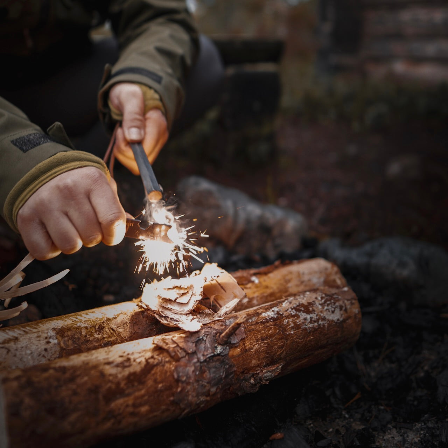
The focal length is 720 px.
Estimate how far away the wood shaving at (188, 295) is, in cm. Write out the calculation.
Endpoints: (143, 307), (234, 277)
True span ≈ 9.4 cm
Apparent span = √((234 − 143)² + (307 − 277)²) = 96 px
Distance from the camera = focal length × true span / apparent span = 720 × 9.4 / 96 = 70.5 cm
